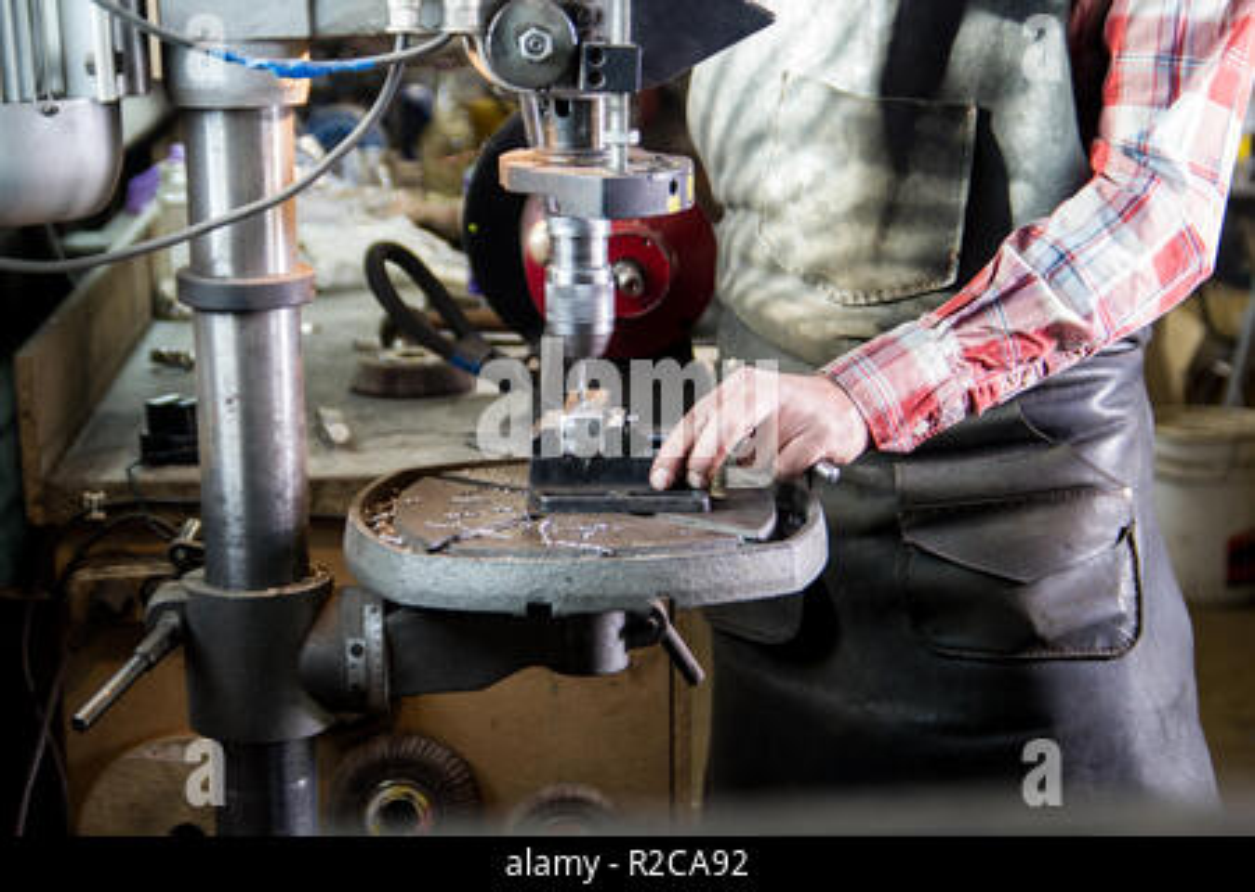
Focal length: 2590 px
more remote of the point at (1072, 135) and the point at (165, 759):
The point at (165, 759)
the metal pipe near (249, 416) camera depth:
6 feet
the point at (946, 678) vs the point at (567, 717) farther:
The point at (567, 717)
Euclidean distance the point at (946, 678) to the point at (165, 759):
3 feet
